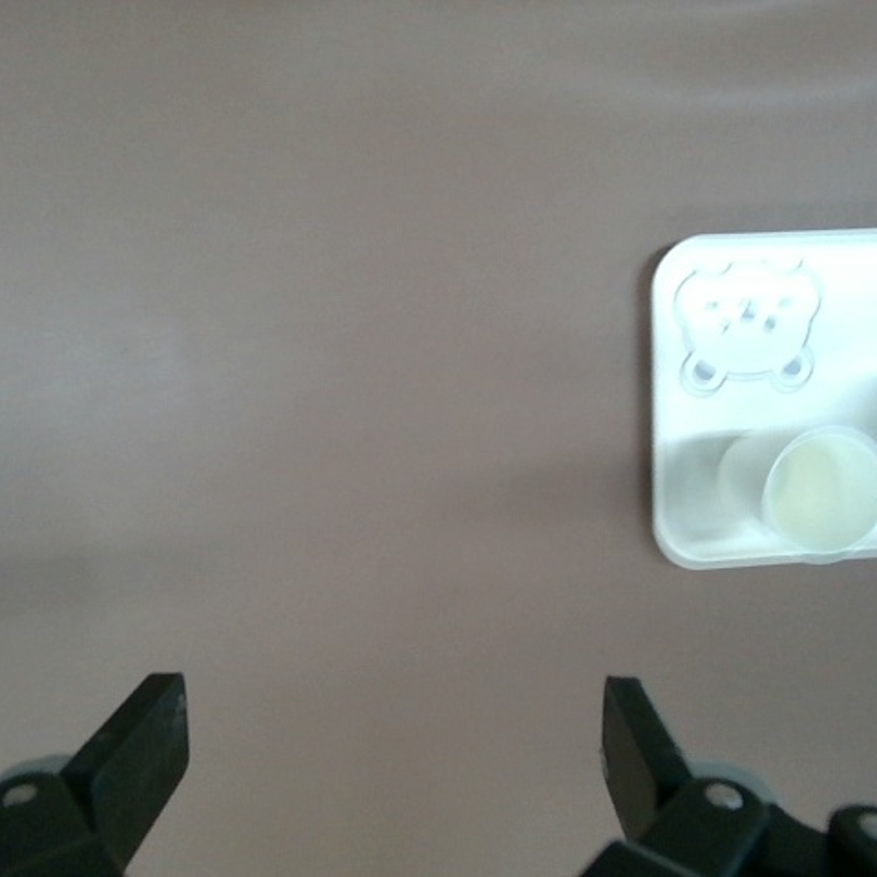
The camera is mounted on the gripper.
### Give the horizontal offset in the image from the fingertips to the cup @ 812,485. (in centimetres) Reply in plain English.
The side offset from the fingertips to the cup @ 812,485 works out to 25.6cm right.

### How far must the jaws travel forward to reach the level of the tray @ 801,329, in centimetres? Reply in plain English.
Only counting the approach direction, the tray is forward of the fingertip plane by 32.9cm.

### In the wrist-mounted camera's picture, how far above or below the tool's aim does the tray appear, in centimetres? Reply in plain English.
According to the wrist camera, the tray sits relative to the claw's center line at 11.4cm up.

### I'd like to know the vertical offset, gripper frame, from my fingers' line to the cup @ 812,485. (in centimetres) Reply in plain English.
In the end effector frame, the vertical misalignment between the approach axis and the cup @ 812,485 is 1.0cm up.

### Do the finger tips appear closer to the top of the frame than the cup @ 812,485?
No.

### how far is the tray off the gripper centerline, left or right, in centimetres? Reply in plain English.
The side offset from the fingertips to the tray works out to 25.7cm right.

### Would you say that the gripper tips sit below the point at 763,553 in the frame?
Yes.

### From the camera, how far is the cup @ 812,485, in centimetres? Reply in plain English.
The cup @ 812,485 is at a depth of 46.4cm.

